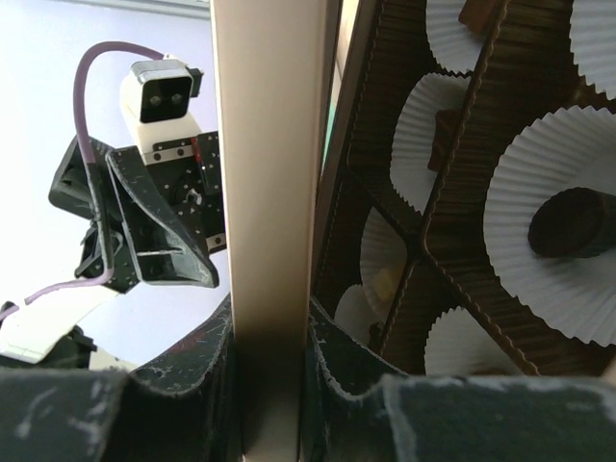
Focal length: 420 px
**Compute the depth of pixel (153, 313) in camera coordinates. In inches, please. Roughly is fine.**
Seen from the camera, pixel (153, 313) lies at a depth of 39 inches.

**Determine the additional camera distance of pixel (166, 173) over pixel (263, 218). In inches, please. Roughly is fine.**
Along the viewing axis, pixel (166, 173) lies beyond pixel (263, 218) by 10 inches.

**Please report the distance between the lens and pixel (308, 279). In inches, please. Roughly is fine.**
The depth of pixel (308, 279) is 4 inches.

**does pixel (365, 154) sit further than 5.1 inches away from the lens
Answer yes or no.**
yes

**Camera distance of pixel (426, 327)? In inches, please. Roughly is fine.**
From the viewpoint of this photo, pixel (426, 327) is 9 inches away.

**Check: pixel (595, 86) nearer than 3.9 inches to camera? Answer yes or no.**
no

